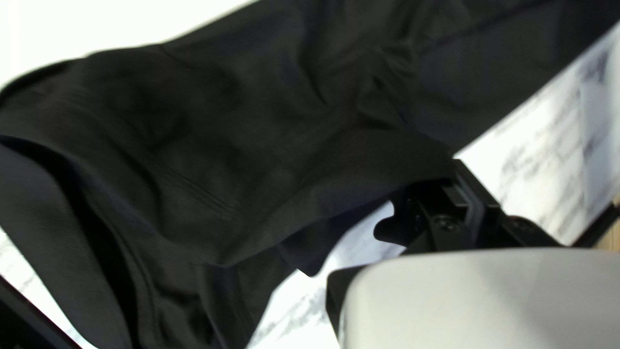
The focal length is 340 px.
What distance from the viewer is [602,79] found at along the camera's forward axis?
478mm

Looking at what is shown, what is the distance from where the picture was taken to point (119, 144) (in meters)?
0.20

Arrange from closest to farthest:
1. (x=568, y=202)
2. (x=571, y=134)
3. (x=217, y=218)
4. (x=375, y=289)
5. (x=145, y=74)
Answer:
(x=375, y=289)
(x=145, y=74)
(x=217, y=218)
(x=571, y=134)
(x=568, y=202)

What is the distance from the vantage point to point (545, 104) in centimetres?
42.7

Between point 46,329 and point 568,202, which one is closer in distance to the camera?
point 46,329

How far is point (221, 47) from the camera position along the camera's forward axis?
0.23m

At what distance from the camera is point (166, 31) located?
0.699ft

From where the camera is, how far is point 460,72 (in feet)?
1.10

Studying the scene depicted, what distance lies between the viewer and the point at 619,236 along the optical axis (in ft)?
2.13

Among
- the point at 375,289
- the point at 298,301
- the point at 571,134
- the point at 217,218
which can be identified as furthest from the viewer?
the point at 571,134

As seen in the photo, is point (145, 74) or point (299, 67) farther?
point (299, 67)

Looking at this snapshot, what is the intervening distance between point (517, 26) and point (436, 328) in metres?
0.40

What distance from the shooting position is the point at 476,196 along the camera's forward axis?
123 mm

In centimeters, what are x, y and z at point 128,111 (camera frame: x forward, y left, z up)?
(20.6, 10.4, 3.9)

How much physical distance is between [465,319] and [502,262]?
0.068ft

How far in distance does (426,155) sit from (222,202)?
14.2 centimetres

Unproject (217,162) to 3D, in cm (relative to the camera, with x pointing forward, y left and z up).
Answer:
(23.8, 5.8, 1.0)

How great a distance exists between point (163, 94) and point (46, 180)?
0.267ft

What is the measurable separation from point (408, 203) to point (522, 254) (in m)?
0.07

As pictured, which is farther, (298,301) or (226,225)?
(298,301)

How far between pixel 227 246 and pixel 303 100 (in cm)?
12.2

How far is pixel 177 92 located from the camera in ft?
0.73

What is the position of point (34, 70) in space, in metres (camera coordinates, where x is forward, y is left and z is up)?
(0.184, 0.144, 0.057)
